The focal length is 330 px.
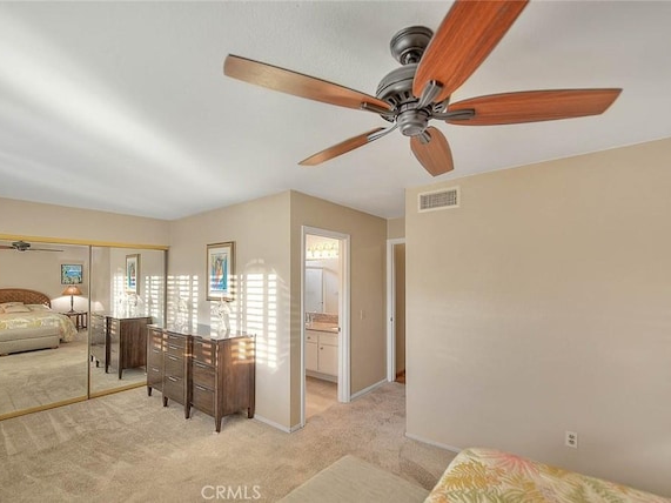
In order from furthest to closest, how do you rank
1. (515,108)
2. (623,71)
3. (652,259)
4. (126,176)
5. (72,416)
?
(72,416), (126,176), (652,259), (623,71), (515,108)

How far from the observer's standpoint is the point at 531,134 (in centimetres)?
206

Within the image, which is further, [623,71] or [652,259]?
[652,259]

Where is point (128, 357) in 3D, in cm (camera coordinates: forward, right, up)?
(450, -279, -144)

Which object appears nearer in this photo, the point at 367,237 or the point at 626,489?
the point at 626,489

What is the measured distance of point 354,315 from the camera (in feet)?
13.7

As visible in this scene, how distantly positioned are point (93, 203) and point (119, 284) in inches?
45.4

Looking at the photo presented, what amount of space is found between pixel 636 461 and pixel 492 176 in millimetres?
2184

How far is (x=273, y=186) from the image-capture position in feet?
10.6

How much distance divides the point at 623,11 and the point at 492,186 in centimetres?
170

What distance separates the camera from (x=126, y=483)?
244 cm

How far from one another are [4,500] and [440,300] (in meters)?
3.51

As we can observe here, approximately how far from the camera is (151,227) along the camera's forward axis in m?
4.90

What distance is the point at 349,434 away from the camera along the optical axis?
319 cm

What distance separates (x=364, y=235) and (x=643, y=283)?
9.33 ft

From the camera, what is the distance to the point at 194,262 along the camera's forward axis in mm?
4573

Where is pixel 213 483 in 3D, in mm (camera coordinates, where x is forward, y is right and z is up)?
(2429, -893, -1703)

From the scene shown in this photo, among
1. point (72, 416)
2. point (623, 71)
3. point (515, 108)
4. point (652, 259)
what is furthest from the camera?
point (72, 416)

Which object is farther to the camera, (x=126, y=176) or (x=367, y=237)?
(x=367, y=237)

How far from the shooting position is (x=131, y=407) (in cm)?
387

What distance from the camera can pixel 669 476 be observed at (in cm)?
200

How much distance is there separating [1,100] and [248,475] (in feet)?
9.18

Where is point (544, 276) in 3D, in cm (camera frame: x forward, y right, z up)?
(247, 160, -19)
